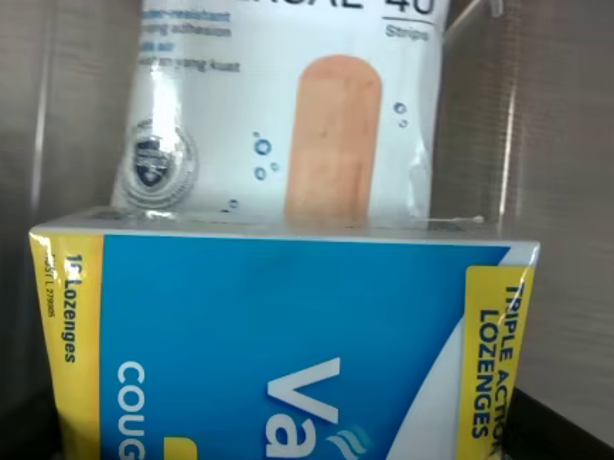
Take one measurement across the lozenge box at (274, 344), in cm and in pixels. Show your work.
Physical size ≈ 7.3 cm
Edge pixels: (45, 341), (519, 348)
Size in the image = √((519 - 45)² + (348 - 341)²) = 474 px
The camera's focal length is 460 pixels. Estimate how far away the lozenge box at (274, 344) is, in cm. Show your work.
Depth = focal length · physical size / size in the image = 460 · 7.3 / 474 = 7.1 cm
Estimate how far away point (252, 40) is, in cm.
10.9
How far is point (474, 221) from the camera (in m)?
0.152
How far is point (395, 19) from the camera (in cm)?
10.5
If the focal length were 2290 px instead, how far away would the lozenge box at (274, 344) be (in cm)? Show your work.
Depth = focal length · physical size / size in the image = 2290 · 7.3 / 474 = 35.3 cm
